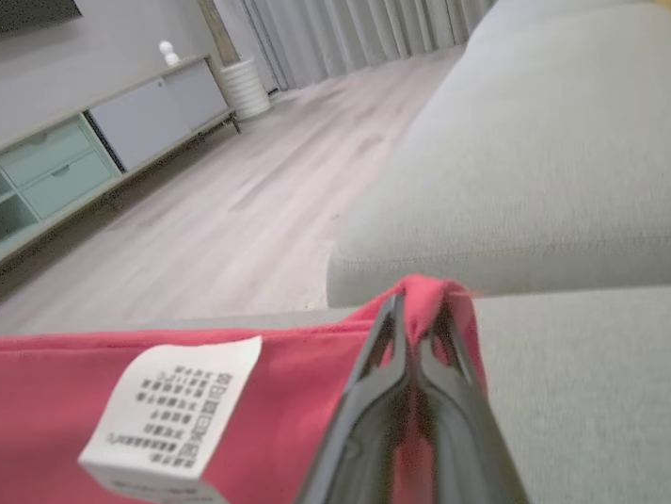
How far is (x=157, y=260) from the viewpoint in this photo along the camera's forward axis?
1745 millimetres

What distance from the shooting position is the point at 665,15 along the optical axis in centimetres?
91.7

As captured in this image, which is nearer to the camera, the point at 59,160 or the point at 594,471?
the point at 594,471

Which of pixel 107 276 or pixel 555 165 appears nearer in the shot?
pixel 555 165

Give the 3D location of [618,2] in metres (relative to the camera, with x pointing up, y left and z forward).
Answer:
(0.686, -0.768, 1.174)

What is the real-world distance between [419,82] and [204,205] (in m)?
1.41

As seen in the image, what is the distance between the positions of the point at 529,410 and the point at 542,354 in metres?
0.05

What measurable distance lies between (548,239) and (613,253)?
0.202 ft

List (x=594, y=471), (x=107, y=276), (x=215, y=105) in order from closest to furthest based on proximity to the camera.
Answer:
1. (x=594, y=471)
2. (x=107, y=276)
3. (x=215, y=105)

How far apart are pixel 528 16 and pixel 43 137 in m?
1.93

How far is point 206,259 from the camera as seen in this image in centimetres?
158.2

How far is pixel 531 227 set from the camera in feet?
1.48

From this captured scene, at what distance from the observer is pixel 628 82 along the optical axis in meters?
0.62

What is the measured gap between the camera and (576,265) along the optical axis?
419mm

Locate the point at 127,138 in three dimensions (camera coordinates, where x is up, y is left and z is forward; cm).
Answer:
(54.7, 98.9, 242.9)

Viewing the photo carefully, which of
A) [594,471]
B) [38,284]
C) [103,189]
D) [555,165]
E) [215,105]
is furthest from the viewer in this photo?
[215,105]

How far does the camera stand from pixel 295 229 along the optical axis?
5.049 feet

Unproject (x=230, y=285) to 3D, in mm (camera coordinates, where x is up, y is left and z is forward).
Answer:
(-97, 291, 1367)

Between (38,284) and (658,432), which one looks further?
(38,284)

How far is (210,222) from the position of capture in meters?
1.87

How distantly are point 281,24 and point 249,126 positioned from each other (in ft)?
3.59

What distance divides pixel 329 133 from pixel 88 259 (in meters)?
1.20

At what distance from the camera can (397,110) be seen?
231.1 cm
